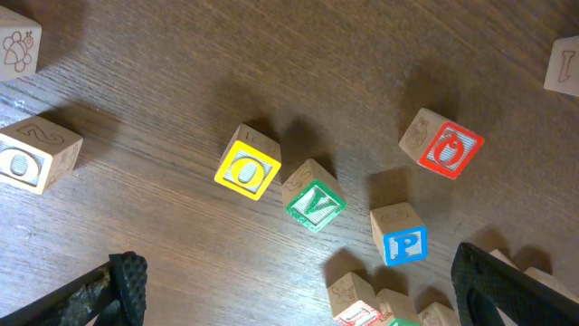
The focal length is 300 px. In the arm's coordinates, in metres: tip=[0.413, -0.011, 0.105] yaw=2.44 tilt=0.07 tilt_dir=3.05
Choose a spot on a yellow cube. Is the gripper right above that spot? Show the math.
Yellow cube: at (250, 164)
Spot straight below the gripper: (280, 162)
Offset right in the image ≈ -0.017 m
Offset up in the image ≈ 0.000 m
Image right, in the arm's axes = (cos(yaw), sin(yaw)) = (cos(2.44), sin(2.44)) = (-0.764, 0.645)
Image up, in the arm's axes = (-sin(yaw), cos(yaw)) = (-0.645, -0.764)
Move = offset right * image right + offset up * image up = -0.017 * (-0.764, 0.645) + 0.000 * (-0.645, -0.764) = (0.013, -0.011) m
Target = tip + move = (0.413, -0.011) + (0.013, -0.011) = (0.426, -0.022) m
Length of the move = sqrt(0.013^2 + (-0.011)^2) = 0.017 m
Lined up (within 0.02 m)? 0.017 < 0.02, so yes
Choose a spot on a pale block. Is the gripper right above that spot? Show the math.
Pale block: at (39, 145)
Spot straight below the gripper: (280, 162)
Offset right in the image ≈ -0.135 m
Offset up in the image ≈ 0.011 m
Image right, in the arm's axes = (cos(yaw), sin(yaw)) = (cos(2.44), sin(2.44)) = (-0.764, 0.645)
Image up, in the arm's axes = (-sin(yaw), cos(yaw)) = (-0.645, -0.764)
Move = offset right * image right + offset up * image up = -0.135 * (-0.764, 0.645) + 0.011 * (-0.645, -0.764) = (0.096, -0.095) m
Target = tip + move = (0.413, -0.011) + (0.096, -0.095) = (0.509, -0.106) m
Length of the move = sqrt(0.096^2 + (-0.095)^2) = 0.135 m
Lined up (within 0.02 m)? 0.135 >= 0.02, so no
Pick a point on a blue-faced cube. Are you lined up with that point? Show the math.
Blue-faced cube: at (399, 229)
Spot straight below the gripper: (280, 162)
Offset right in the image ≈ 0.082 m
Offset up in the image ≈ -0.052 m
Image right, in the arm's axes = (cos(yaw), sin(yaw)) = (cos(2.44), sin(2.44)) = (-0.764, 0.645)
Image up, in the arm's axes = (-sin(yaw), cos(yaw)) = (-0.645, -0.764)
Move = offset right * image right + offset up * image up = 0.082 * (-0.764, 0.645) + (-0.052) * (-0.645, -0.764) = (-0.029, 0.093) m
Target = tip + move = (0.413, -0.011) + (-0.029, 0.093) = (0.384, 0.082) m
Length of the move = sqrt((-0.029)^2 + 0.093^2) = 0.097 m
Lined up (within 0.02 m)? 0.097 >= 0.02, so no
